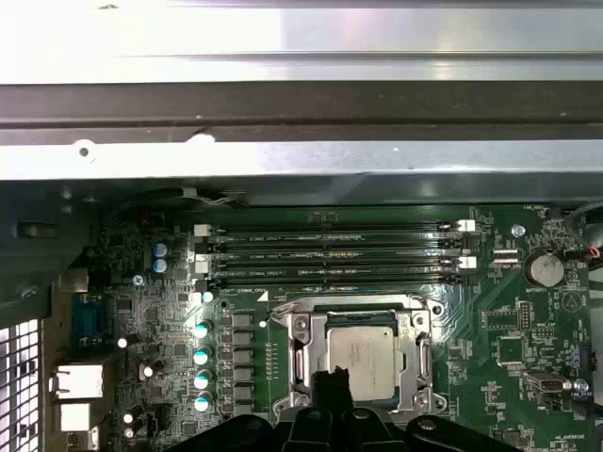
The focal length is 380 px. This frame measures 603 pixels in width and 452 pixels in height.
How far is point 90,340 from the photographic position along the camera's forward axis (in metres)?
0.214

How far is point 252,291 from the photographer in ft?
0.722

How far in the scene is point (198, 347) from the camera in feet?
0.716

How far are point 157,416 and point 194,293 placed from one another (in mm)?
75

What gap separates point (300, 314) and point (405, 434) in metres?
0.116

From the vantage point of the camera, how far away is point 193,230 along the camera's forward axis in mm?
220

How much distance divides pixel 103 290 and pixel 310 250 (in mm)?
124

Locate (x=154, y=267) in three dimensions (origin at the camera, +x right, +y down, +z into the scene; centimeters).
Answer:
(-8.5, 2.1, 21.9)

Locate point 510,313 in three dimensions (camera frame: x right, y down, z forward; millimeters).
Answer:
(127, 49, 224)

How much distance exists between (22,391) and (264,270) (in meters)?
0.129

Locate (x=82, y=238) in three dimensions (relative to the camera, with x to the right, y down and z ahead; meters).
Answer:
(-0.115, 0.004, 0.196)

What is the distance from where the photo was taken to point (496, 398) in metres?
0.222

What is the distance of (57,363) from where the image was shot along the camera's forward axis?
0.630 feet

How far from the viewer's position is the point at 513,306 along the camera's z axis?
22.4 centimetres

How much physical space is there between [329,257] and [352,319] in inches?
1.51

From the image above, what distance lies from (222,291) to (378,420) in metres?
0.132

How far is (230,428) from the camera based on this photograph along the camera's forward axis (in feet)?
0.330

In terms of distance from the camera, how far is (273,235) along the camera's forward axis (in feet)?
0.723
